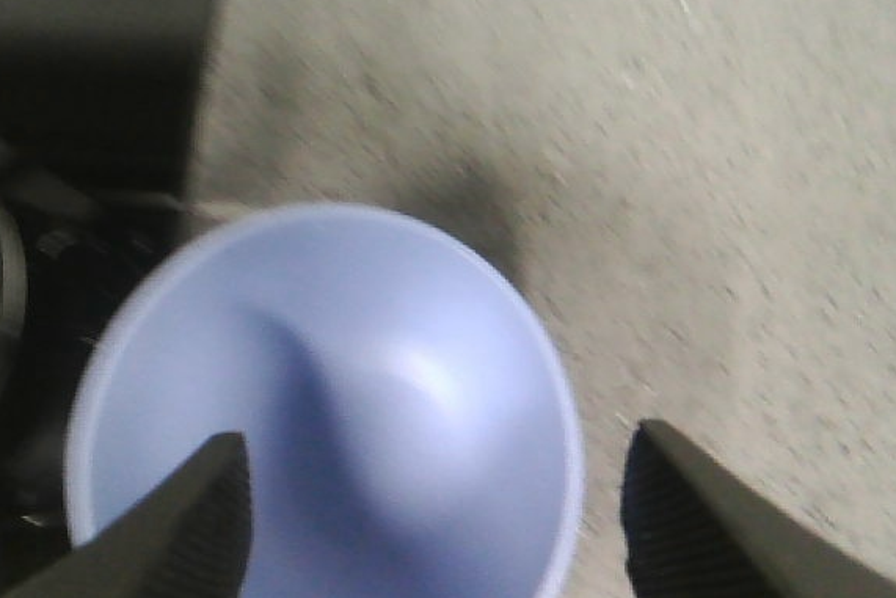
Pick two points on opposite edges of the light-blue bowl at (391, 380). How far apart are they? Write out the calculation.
Actual size ≈ 15.1 cm
Opposite edges: (69, 435), (579, 435)
Size in the image = 579 - 69 = 510 px
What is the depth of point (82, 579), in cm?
7.5
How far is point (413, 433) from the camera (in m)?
0.280
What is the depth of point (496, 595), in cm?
22.9
